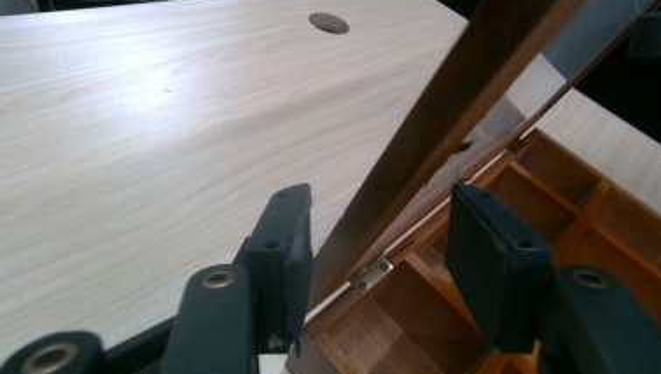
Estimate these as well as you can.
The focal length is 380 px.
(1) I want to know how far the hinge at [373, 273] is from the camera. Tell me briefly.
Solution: About 17.6 centimeters from the camera.
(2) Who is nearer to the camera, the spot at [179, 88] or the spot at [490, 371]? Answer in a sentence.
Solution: That's the spot at [490, 371].
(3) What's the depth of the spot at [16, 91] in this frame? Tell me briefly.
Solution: Around 26.3 centimeters.
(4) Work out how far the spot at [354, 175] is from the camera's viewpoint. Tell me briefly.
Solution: Estimated at 29.1 centimeters.
